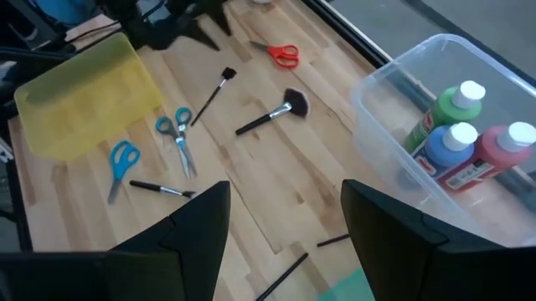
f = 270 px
Input: What is the separation between the fingertips and the pink-red bottle at 503,143?
A. 16.0 cm
B. 65.2 cm
C. 32.3 cm
Output: C
Input: Left/right offset of the green bottle at 456,108 with respect to the end effector?
A. 22.7 cm to the right
B. 22.7 cm to the left
Output: A
Input: In this image, is the blue paint bottle at 445,150 less than 50 cm from the tips of the fingers?
A. No
B. Yes
Output: B
Input: Along the gripper's pointing direction, would the green bottle at 456,108 lie beyond a 10 cm advance?
A. Yes
B. No
Output: A
